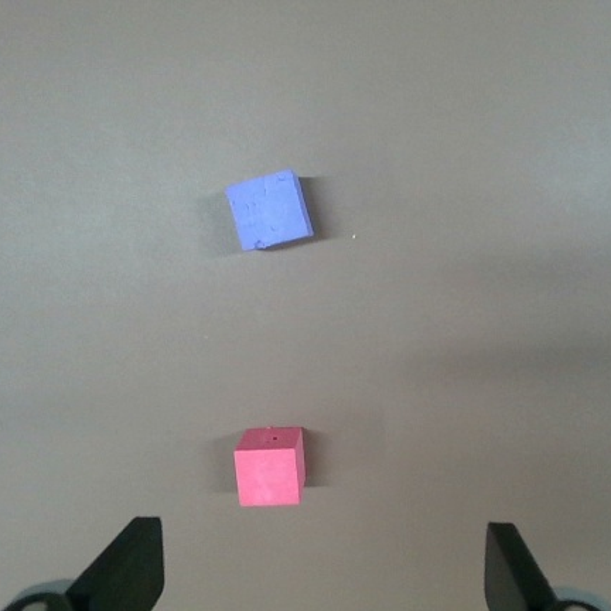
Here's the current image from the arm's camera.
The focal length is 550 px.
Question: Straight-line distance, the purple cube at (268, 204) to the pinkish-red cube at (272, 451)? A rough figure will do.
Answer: Roughly 0.23 m

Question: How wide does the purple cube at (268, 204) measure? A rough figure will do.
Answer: Roughly 0.06 m

